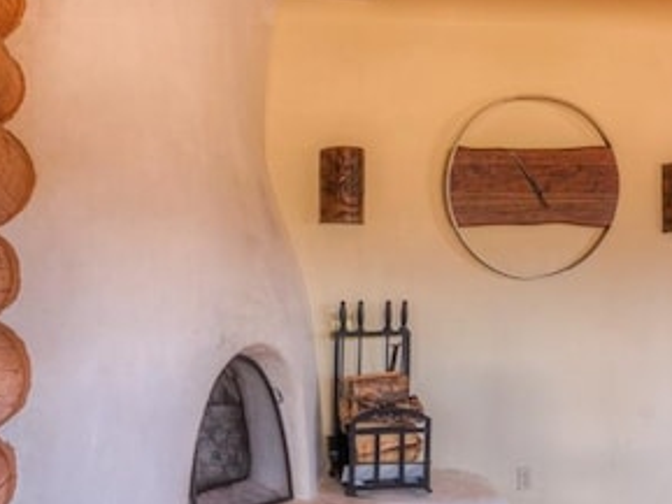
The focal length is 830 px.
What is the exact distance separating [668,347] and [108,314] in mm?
2794

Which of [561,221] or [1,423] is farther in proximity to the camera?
[561,221]

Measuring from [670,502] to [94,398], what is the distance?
2916 millimetres

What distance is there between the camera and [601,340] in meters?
3.99

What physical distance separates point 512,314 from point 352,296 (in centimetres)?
79

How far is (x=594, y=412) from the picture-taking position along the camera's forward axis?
13.0 feet

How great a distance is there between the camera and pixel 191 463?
107 inches

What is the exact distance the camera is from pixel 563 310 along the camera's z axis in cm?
398

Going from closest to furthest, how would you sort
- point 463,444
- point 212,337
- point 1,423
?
point 1,423, point 212,337, point 463,444

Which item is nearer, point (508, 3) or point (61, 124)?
point (61, 124)

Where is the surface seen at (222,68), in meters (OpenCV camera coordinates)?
(-0.40, -0.65, 3.06)

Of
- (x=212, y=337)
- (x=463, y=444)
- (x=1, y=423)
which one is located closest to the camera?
(x=1, y=423)

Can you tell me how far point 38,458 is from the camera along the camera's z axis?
8.09 ft

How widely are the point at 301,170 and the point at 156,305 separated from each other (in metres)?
1.41

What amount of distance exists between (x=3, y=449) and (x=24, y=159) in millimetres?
830

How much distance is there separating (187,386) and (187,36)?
1171 mm

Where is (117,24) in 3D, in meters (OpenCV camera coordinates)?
(-0.68, -0.70, 2.73)

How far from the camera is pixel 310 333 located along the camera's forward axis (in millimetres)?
3488

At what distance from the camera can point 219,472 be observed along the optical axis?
10.5 feet

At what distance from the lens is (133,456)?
2.55 metres

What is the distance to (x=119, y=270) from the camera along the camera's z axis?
260 cm

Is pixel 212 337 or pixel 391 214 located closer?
pixel 212 337

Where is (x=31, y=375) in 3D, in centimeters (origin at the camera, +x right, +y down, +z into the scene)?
(-88, 36, 246)
